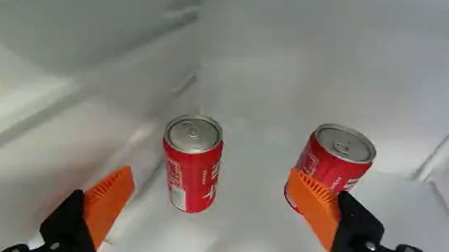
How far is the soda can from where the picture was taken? That's 17.7cm.
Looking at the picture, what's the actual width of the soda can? About 5.1cm, judging by the image.
